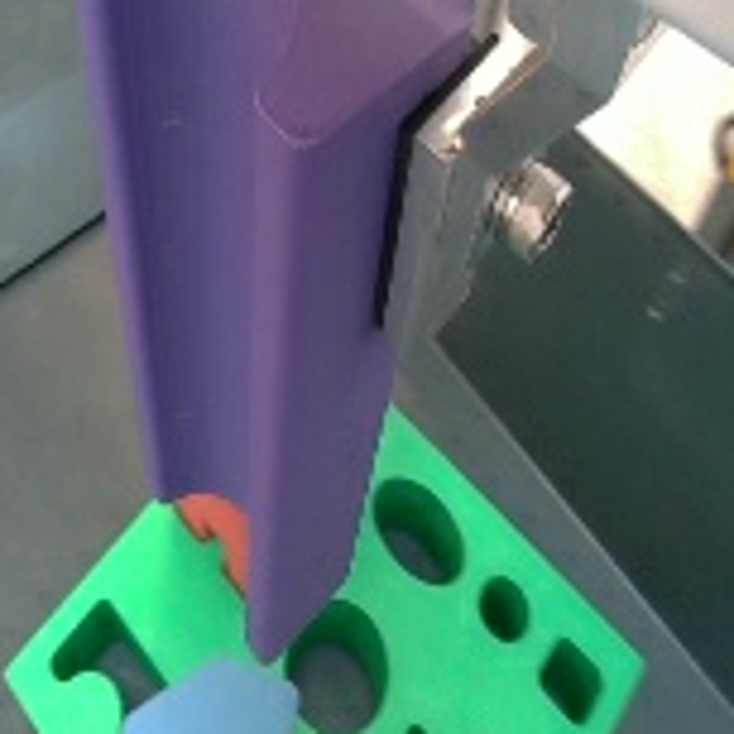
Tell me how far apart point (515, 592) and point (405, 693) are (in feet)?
0.249

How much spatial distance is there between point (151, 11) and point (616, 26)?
7.6 cm

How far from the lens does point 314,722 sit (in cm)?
41.1

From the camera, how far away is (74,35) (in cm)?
52.4

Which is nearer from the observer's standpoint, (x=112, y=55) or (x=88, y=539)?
(x=112, y=55)

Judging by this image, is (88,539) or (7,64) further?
(7,64)

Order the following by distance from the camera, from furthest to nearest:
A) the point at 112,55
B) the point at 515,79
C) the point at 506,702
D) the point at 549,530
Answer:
the point at 549,530
the point at 506,702
the point at 112,55
the point at 515,79

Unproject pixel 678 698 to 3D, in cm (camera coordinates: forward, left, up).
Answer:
(45.0, -17.1, -13.8)

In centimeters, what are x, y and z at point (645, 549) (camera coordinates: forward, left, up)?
(46.2, -15.8, -7.8)

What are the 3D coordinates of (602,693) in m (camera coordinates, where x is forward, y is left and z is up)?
(0.396, -0.114, -0.121)

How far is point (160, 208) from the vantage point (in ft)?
0.496

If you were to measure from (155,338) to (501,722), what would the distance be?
27.2cm

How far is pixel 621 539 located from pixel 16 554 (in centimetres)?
36.3

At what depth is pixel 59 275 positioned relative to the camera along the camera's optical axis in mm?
522

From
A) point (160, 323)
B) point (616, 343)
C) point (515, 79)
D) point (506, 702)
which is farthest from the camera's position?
point (616, 343)

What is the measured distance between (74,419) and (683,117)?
1.394 ft

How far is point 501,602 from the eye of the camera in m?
0.428

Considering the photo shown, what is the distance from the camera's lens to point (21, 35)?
0.504 meters

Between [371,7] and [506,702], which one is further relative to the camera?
[506,702]

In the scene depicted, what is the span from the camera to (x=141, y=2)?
0.123m

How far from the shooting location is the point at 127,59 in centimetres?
12.9

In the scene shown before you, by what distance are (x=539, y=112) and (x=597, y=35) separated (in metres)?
0.011

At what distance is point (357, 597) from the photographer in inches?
15.68
